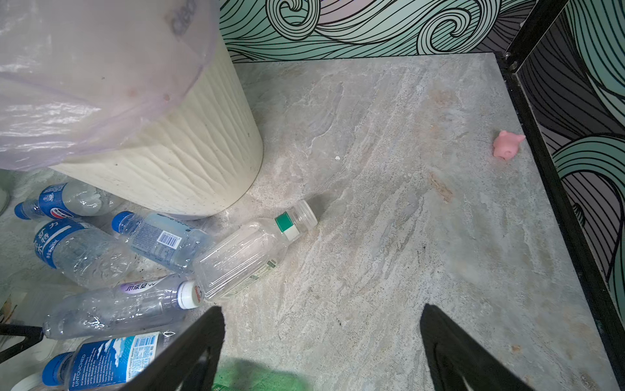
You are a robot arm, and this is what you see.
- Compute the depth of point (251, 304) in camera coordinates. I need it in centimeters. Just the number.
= 30.2
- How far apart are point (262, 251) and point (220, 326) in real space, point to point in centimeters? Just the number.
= 18.8
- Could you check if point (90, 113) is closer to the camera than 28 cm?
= yes
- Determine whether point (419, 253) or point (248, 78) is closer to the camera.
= point (419, 253)
